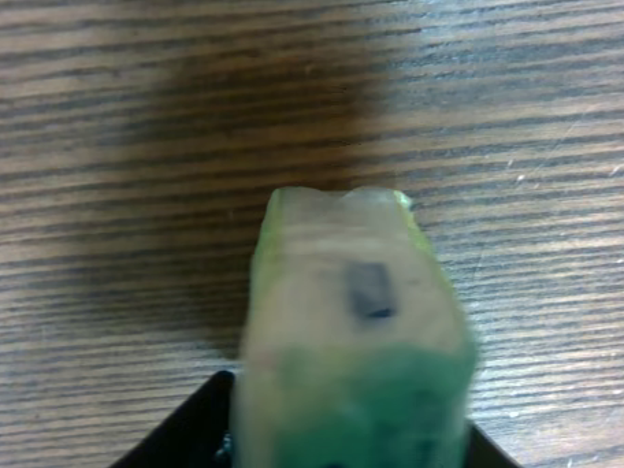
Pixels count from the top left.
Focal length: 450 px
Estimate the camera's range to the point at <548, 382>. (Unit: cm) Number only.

10.9

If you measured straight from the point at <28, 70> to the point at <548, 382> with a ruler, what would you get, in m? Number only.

0.131

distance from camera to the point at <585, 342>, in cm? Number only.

10.4

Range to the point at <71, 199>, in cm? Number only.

8.9

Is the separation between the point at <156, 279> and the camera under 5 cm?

no

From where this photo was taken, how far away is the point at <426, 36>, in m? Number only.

0.078

